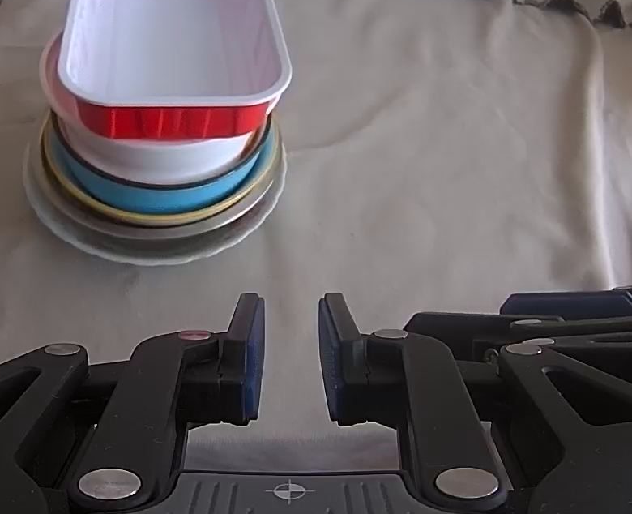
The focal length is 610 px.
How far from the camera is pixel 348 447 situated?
36.6 cm

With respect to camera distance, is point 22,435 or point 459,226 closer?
point 22,435

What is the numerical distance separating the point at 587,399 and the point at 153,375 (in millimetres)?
66

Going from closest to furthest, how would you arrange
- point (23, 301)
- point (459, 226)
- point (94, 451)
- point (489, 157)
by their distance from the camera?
point (94, 451) < point (23, 301) < point (459, 226) < point (489, 157)

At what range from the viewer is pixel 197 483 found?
0.066 meters

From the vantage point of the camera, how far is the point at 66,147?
33.7 cm

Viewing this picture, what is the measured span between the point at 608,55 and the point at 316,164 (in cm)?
51.6

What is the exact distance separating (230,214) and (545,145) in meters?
0.349

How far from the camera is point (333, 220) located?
460mm

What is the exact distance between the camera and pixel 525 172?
1.768 feet

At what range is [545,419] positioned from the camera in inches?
3.00

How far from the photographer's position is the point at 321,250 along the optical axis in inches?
17.37

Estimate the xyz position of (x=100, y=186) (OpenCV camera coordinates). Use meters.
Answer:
(-0.127, -0.039, 0.340)

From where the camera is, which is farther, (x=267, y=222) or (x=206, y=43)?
(x=267, y=222)

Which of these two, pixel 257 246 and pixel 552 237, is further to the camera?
pixel 552 237

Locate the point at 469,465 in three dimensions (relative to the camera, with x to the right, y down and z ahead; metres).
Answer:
(0.018, 0.025, 0.068)

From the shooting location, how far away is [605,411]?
81mm

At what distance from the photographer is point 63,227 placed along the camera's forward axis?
36.0cm

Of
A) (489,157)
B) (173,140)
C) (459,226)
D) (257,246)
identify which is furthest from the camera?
(489,157)

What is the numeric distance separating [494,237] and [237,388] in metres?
0.419

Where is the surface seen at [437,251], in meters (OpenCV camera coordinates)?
(0.094, -0.003, 0.464)

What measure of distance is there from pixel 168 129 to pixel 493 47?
50.7 centimetres

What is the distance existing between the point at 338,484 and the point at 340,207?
0.408 meters
